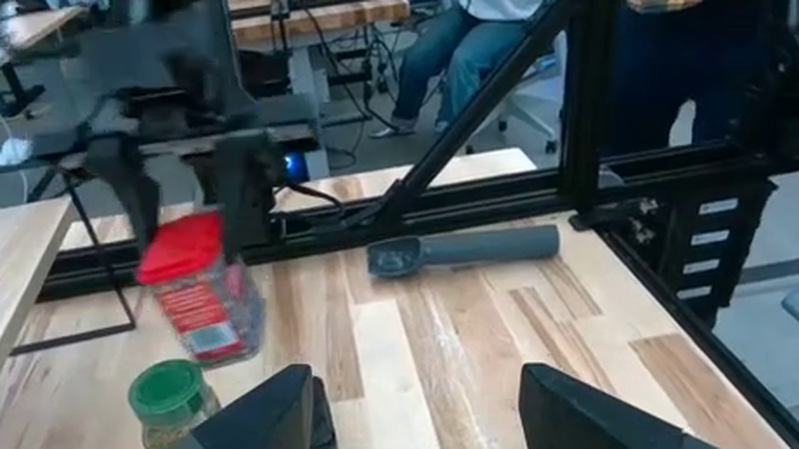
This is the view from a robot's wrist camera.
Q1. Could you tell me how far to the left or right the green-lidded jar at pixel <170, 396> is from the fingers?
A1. Around 13.0 cm left.

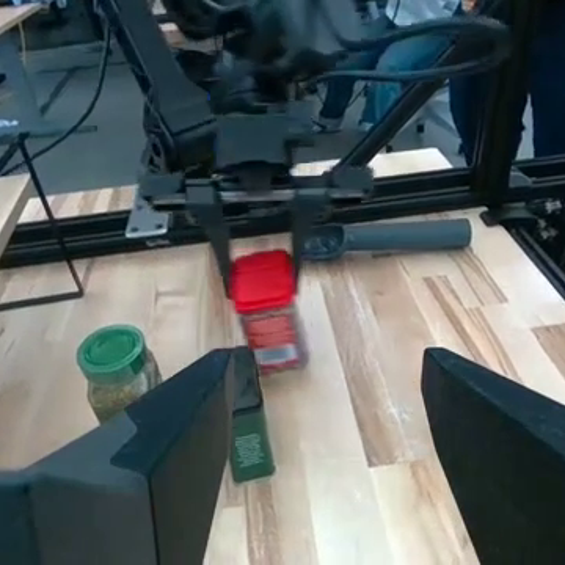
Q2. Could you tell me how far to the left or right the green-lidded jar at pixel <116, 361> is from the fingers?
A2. Around 12.3 cm left.

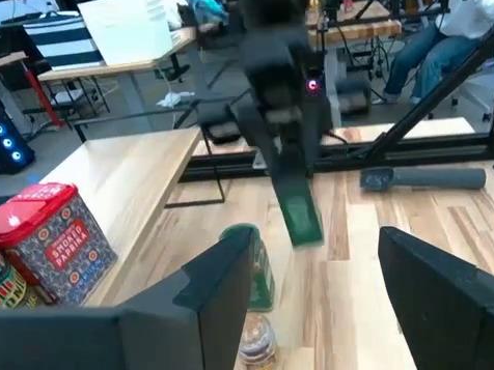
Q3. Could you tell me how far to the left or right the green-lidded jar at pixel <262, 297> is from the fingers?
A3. Around 4.4 cm left.

